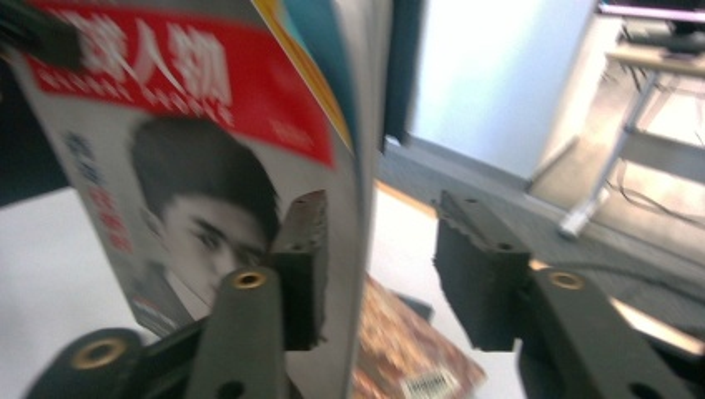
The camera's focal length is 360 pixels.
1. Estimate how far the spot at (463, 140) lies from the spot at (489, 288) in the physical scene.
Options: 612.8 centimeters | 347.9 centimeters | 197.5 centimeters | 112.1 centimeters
197.5 centimeters
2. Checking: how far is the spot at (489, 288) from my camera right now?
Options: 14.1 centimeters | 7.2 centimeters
7.2 centimeters
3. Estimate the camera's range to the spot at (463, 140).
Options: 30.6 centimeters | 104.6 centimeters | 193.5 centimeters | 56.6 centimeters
193.5 centimeters
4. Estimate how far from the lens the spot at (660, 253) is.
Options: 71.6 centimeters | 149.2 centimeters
149.2 centimeters
